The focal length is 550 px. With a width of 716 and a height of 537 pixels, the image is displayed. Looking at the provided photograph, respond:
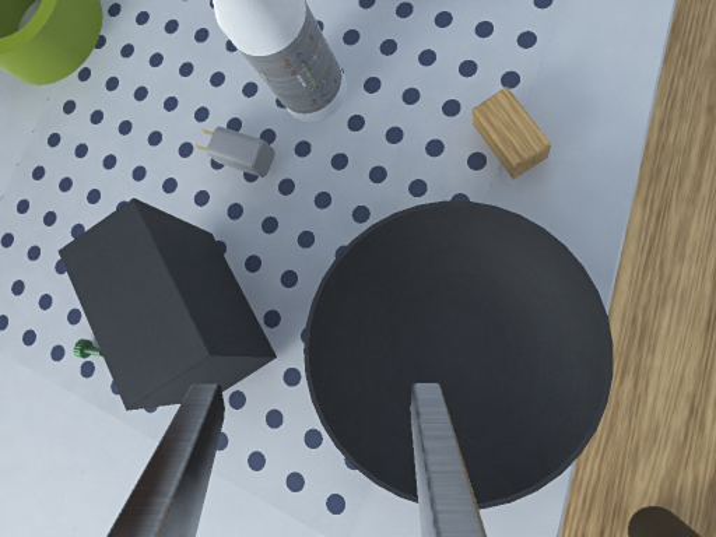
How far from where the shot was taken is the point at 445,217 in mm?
336

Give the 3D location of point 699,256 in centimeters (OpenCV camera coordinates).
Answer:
(60.5, -2.1, 97.0)

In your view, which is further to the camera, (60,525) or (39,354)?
(39,354)

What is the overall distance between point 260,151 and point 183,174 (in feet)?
0.256

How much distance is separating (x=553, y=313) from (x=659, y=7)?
8.64 inches

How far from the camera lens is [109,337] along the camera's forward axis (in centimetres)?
31.2

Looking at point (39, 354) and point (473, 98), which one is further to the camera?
point (39, 354)

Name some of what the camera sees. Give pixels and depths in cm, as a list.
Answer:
- plug (239, 151): 39.2 cm
- bowl (466, 334): 35.5 cm
- bolt (86, 348): 41.4 cm
- block (511, 133): 34.7 cm
- box (162, 306): 30.7 cm
- bottle (287, 53): 32.5 cm

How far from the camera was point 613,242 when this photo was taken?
34.7 cm

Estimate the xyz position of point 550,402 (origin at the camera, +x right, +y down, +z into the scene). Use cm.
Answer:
(11.4, 7.9, 32.4)

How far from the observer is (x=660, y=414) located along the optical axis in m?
0.944

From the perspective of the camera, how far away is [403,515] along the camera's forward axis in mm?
350

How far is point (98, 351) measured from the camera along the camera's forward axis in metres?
0.411

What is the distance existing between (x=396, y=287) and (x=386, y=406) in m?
0.077

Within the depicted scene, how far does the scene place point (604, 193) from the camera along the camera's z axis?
353mm

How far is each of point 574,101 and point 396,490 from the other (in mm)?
273

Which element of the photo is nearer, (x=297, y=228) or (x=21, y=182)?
(x=297, y=228)

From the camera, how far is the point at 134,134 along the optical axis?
0.448 m
